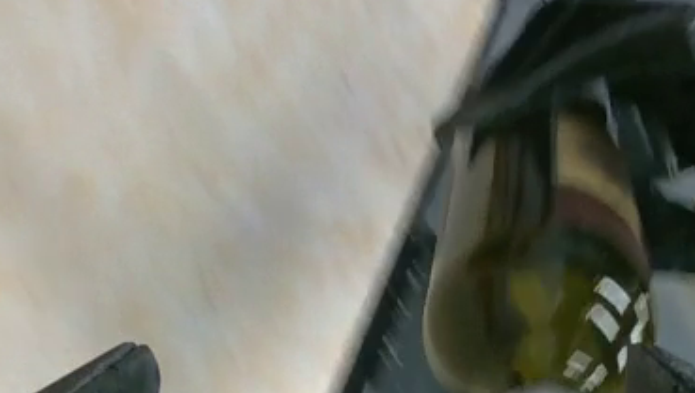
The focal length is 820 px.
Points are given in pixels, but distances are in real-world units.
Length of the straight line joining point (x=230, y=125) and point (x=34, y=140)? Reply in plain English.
It comes to 11.4 cm.
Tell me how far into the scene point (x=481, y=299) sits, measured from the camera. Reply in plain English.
I'd estimate 23.9 cm.
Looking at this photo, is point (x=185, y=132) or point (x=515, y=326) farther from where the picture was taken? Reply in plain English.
It would be point (x=185, y=132).
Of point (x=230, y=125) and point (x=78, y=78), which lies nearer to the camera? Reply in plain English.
That's point (x=78, y=78).
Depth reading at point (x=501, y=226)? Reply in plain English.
25.5 cm, roughly.
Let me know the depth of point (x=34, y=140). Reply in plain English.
Estimated at 34.6 cm.
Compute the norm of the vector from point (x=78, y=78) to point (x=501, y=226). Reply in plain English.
Looks like 21.5 cm.
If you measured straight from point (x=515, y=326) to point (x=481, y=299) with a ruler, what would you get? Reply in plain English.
About 1.4 cm.
